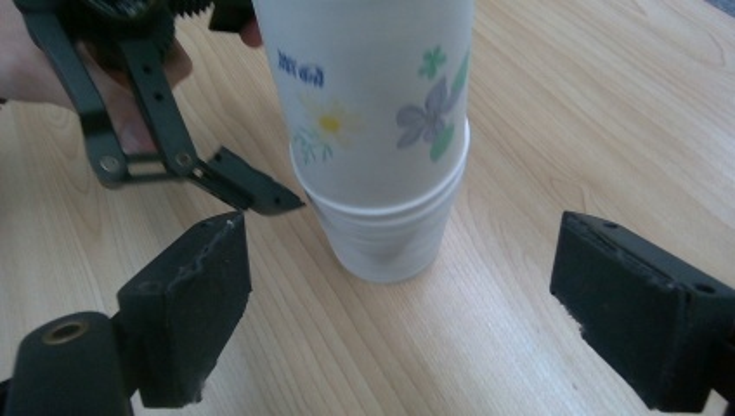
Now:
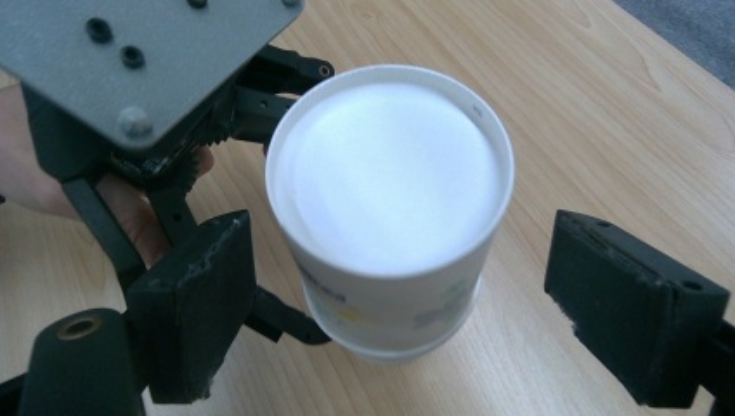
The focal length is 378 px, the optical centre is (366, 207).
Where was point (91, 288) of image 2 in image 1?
[88, 235]
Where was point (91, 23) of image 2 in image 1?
out of view
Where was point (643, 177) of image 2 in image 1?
[634, 95]
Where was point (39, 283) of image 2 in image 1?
[34, 231]
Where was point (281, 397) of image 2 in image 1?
[281, 321]
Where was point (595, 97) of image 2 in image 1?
[581, 25]
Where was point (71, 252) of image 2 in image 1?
[66, 201]
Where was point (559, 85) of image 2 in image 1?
[545, 17]
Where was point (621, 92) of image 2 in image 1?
[607, 19]
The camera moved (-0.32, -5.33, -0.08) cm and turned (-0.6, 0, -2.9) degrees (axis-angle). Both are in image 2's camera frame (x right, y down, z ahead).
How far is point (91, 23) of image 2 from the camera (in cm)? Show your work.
Same point in image 1: out of view, so can't triangulate
Estimated depth: about 7.2 cm
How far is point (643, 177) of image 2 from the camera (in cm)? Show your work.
Same point in image 1: (634, 95)
Lens distortion: small
Without the rotation = (634, 95) rotated by (0.6, 0, 2.9) degrees = (640, 104)
Disparity in y = 104 - 177 = -73 px
Pixels from centre = 104 - 207 = -103 px
Depth = (focal length * move down - pixels from centre * move ahead) / disparity = (378 * (-5.33) - (-103) * (-0.08)) / (-73) = (-2014.74 - 8.24) / (-73) = -2022.98 / (-73) = 27.7 cm
